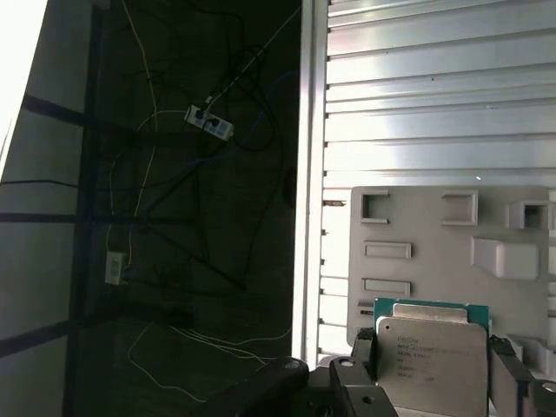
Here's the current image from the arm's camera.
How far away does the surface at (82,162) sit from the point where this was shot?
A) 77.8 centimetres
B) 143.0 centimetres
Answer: B
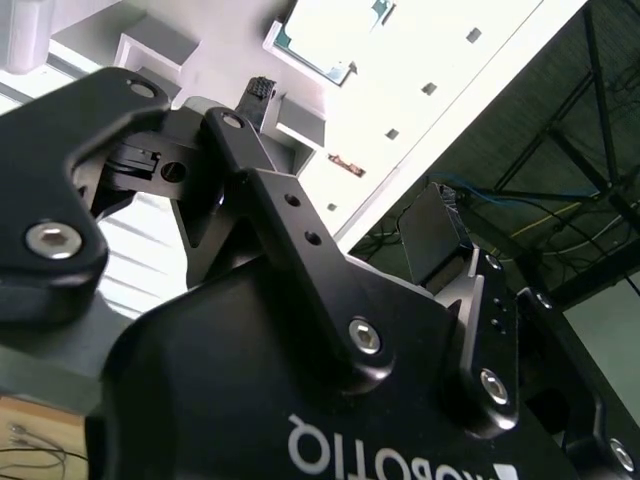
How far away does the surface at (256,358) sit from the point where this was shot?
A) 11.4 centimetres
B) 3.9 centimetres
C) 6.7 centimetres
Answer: C
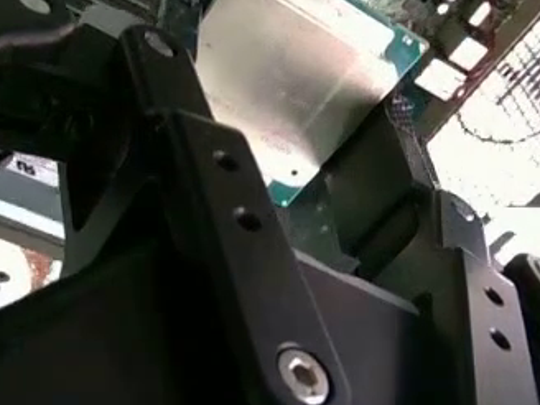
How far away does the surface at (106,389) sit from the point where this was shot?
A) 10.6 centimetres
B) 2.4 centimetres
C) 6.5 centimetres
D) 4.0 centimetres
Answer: C
